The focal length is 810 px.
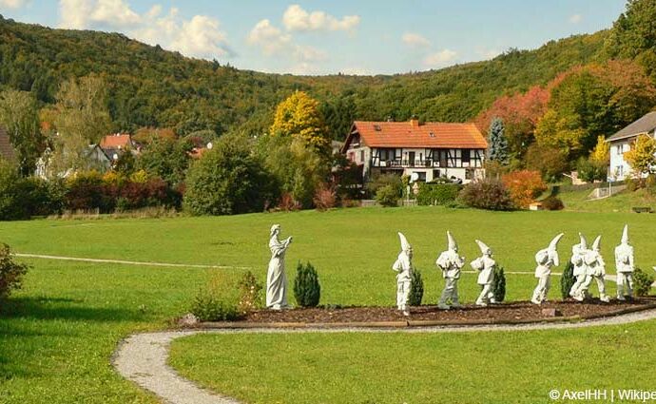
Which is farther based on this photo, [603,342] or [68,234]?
[68,234]

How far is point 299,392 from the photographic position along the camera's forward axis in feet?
38.3

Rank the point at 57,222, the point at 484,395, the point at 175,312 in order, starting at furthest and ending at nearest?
the point at 57,222 → the point at 175,312 → the point at 484,395

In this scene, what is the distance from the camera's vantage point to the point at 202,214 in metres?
67.6

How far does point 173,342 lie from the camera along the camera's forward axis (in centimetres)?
1561

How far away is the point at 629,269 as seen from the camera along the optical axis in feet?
67.8

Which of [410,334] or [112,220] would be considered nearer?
[410,334]

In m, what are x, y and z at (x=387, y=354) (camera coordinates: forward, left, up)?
(14.44, -1.06, -2.71)

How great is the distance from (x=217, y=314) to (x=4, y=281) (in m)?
5.01

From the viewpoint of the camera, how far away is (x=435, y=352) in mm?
14625

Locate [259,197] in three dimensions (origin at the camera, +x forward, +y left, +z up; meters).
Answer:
(69.94, 5.95, 0.41)

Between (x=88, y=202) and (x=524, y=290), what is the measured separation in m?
50.8

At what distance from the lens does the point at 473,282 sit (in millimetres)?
27375

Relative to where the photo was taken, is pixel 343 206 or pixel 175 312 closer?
pixel 175 312

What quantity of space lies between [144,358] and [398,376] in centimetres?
457

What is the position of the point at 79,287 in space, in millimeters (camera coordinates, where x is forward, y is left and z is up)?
(24906, 7649, -2632)

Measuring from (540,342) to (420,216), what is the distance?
4291 cm

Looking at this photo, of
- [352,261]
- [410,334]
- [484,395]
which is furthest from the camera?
[352,261]

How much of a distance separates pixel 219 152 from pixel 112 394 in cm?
5764

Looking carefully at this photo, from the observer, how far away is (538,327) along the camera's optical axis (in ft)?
57.5

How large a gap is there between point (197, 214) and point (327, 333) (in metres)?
52.2

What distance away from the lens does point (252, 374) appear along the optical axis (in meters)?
12.9

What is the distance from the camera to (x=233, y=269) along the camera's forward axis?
98.5ft
